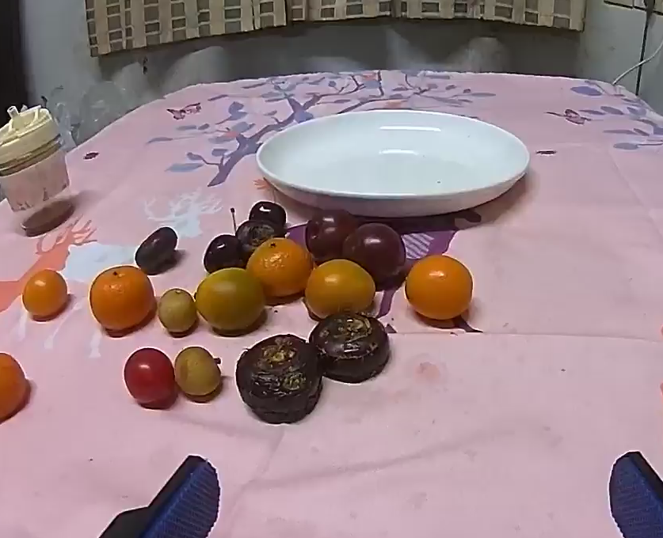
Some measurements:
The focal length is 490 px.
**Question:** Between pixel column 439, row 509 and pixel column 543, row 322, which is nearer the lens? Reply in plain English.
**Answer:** In this photo, of pixel column 543, row 322 and pixel column 439, row 509, the one closer to the camera is pixel column 439, row 509.

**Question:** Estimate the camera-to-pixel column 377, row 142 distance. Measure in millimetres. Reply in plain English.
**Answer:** The depth of pixel column 377, row 142 is 539 mm.

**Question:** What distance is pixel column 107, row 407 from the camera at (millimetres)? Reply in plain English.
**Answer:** In this image, the depth of pixel column 107, row 407 is roughly 246 mm.

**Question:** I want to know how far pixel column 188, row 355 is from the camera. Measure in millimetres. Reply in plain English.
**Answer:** Pixel column 188, row 355 is at a depth of 247 mm.

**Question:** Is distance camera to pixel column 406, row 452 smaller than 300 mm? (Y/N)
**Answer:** Y

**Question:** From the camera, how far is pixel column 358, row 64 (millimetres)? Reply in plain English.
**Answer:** In this image, the depth of pixel column 358, row 64 is roughly 1303 mm.

